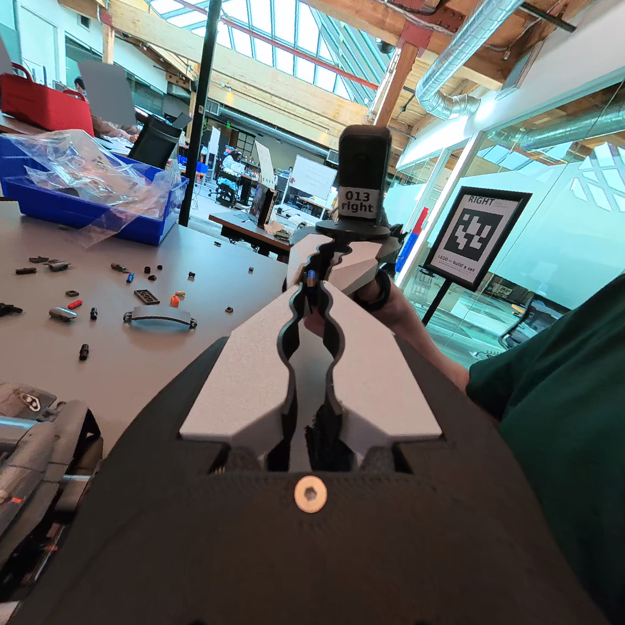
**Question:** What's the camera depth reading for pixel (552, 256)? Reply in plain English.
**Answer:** Seen from the camera, pixel (552, 256) lies at a depth of 2.42 metres.

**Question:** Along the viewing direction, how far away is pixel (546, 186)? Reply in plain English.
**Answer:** The depth of pixel (546, 186) is 2.62 metres.

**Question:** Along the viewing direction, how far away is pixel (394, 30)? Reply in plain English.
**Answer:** Seen from the camera, pixel (394, 30) lies at a depth of 3.13 metres.

